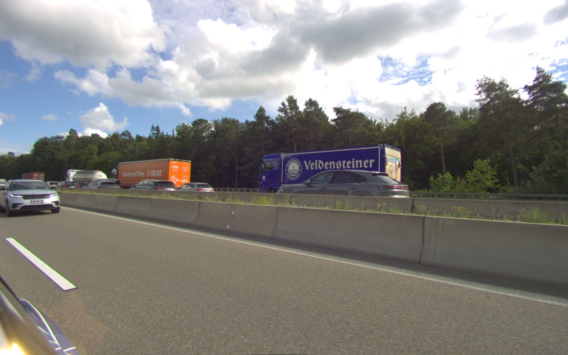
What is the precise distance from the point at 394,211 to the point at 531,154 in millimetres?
47730

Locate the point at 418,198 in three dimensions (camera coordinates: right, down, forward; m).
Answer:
(3.08, 0.46, 6.52)

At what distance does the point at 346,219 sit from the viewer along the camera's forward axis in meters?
6.21

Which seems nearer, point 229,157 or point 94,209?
point 94,209

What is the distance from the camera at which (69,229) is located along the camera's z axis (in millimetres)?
9635

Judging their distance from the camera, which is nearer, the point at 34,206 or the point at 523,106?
the point at 34,206

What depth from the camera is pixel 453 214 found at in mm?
5677

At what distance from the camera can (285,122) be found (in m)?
61.9

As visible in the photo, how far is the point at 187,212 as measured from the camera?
10.2m

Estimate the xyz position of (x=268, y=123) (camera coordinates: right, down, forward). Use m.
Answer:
(-2.43, -11.37, 64.81)

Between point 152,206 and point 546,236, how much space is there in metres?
11.8

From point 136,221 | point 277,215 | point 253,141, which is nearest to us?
point 277,215

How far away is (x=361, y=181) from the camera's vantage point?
9095mm

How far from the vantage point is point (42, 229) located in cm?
950

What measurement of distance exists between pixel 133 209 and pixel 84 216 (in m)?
2.37

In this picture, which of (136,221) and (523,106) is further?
(523,106)

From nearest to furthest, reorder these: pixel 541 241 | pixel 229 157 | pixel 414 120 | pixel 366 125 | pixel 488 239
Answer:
pixel 541 241 → pixel 488 239 → pixel 414 120 → pixel 366 125 → pixel 229 157

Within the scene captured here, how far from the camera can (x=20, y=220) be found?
12.2m

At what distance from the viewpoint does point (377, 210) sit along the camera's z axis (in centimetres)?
664

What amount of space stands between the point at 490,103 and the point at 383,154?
119 ft

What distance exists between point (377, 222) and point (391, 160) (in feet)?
35.7

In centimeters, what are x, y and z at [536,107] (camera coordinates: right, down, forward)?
(3572, -937, 4097)

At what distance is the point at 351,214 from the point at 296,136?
184 ft
